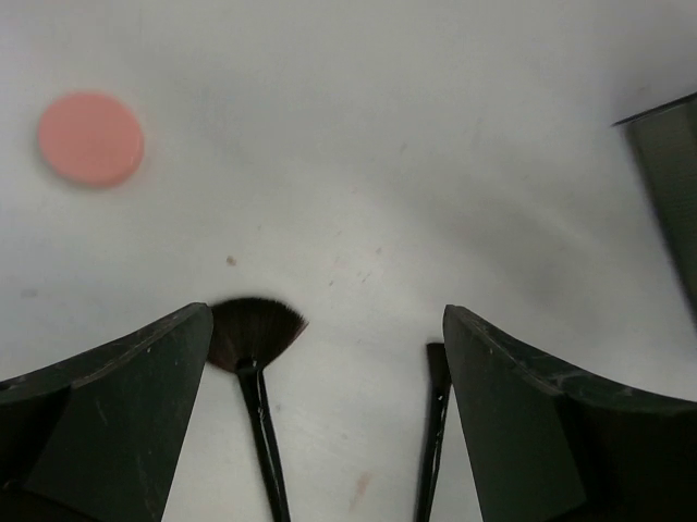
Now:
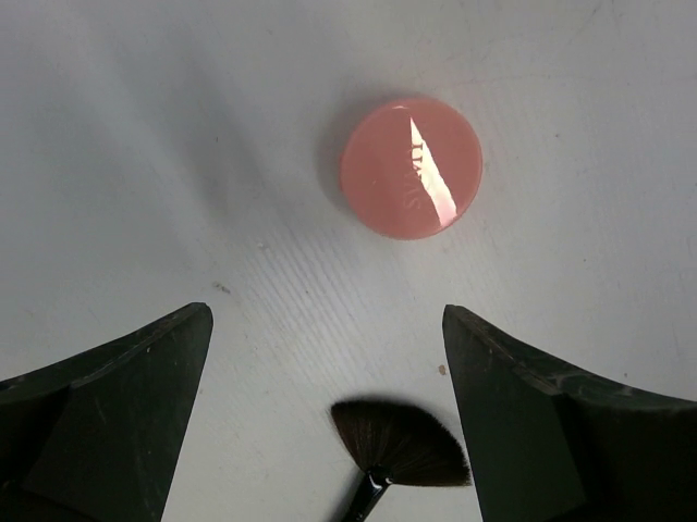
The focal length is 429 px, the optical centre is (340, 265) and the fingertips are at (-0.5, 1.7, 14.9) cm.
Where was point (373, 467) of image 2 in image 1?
[237, 364]
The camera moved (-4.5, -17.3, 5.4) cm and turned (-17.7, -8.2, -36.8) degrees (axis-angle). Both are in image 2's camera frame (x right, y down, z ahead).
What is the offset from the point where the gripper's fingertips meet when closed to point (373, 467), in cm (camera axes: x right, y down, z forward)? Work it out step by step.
In image 1: (237, 364)
Lens distortion: small
With the camera's turn undone = (237, 364) rotated by (17.7, 8.2, 36.8) degrees = (300, 177)
Parallax in y = 177 - 467 = -290 px
Pixels from centre = 177 - 265 = -88 px
Depth = (focal length × move down - pixels from centre × move ahead) / parallax = (429 × (-17.3) - (-88) × 5.4) / (-290) = (-7421.7 - (-475.2)) / (-290) = -6946.5 / (-290) = 24.0 cm
Right of the camera = (x - centre x) × depth / focal length = (373 - 340) × 24.0 / 429 = 1.8 cm
Down from the camera = (y - centre y) × depth / focal length = (467 - 265) × 24.0 / 429 = 11.3 cm
Offset = (right, down, depth) - fingertips = (1.8, 11.3, 24.0) - (-0.5, 1.7, 14.9) = (2.3, 9.6, 9.1) cm
Between the fingers? no
